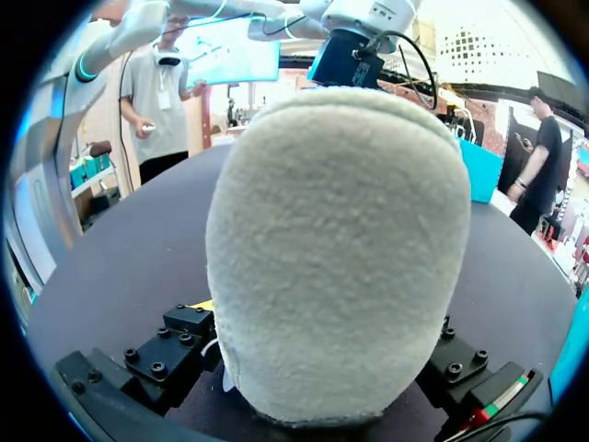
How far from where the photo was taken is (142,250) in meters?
0.17

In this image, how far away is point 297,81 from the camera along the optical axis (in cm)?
468.4

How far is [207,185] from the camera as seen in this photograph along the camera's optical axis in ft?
1.10

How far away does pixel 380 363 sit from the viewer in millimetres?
37

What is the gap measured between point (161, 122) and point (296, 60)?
5.55m

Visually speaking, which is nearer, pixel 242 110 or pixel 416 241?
pixel 416 241

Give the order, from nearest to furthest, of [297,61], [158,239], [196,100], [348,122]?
1. [348,122]
2. [158,239]
3. [196,100]
4. [297,61]

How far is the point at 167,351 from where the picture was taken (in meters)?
0.04

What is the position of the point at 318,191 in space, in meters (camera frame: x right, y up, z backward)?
(0.002, 0.007, -0.039)

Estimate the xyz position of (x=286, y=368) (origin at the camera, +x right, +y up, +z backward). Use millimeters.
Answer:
(-5, -37, -40)

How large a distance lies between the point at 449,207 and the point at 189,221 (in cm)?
26.7

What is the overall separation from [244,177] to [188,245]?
18.3 centimetres

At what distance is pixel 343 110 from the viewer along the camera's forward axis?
0.124 ft

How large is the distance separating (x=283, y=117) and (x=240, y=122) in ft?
15.59

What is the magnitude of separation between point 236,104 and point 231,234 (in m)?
4.85

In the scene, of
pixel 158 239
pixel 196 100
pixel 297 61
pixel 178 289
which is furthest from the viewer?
pixel 297 61

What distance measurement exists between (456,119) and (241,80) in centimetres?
545.4

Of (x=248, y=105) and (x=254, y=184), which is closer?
(x=254, y=184)

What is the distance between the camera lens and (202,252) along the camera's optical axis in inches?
6.88

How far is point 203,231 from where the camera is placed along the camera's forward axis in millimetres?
206

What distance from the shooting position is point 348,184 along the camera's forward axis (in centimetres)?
3.8

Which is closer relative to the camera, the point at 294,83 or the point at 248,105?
the point at 248,105

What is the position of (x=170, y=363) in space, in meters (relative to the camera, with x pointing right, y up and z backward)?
(-0.045, -0.045, -0.040)
